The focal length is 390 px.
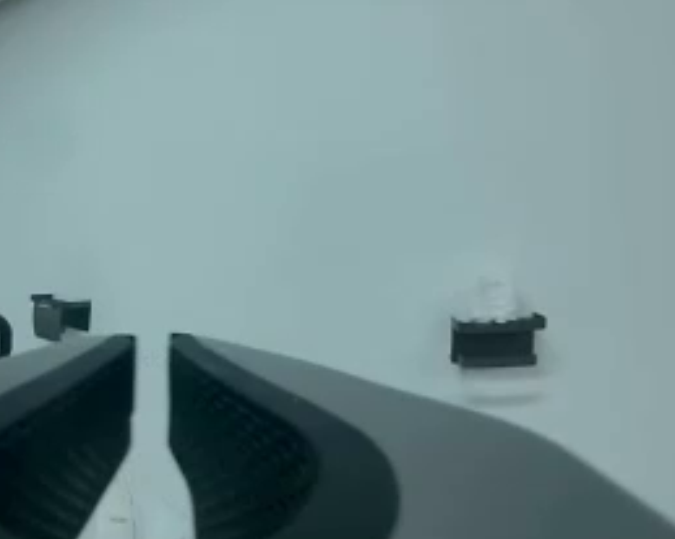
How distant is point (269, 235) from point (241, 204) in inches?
4.77

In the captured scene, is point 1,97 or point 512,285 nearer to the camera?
point 512,285

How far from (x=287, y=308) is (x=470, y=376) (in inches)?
17.78

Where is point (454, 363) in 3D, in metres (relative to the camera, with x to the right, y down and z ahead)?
(0.268, 0.212, 0.987)

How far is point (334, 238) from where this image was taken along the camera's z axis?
1.031m

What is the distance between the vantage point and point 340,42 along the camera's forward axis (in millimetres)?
1027

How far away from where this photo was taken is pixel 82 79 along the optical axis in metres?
1.161

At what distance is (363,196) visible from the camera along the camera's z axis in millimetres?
1021

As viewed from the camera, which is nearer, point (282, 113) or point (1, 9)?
point (282, 113)

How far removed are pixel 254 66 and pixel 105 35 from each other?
0.697m

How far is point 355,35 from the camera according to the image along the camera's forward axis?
1.021 meters

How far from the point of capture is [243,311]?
106.0cm

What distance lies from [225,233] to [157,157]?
13.65 inches

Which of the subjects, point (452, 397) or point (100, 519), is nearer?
point (100, 519)

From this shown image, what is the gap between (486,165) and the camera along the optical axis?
3.230 feet

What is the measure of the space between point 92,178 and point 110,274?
1.171 ft

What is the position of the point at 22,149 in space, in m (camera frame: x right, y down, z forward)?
(-1.262, -0.446, 1.204)

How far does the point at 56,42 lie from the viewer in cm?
118.5

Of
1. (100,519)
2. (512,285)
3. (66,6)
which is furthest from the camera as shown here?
(66,6)

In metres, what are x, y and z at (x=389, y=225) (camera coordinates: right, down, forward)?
(0.126, -0.103, 1.012)

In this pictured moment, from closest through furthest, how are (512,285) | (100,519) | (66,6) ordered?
(100,519), (512,285), (66,6)

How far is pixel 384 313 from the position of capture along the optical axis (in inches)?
39.82

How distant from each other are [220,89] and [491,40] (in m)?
0.772
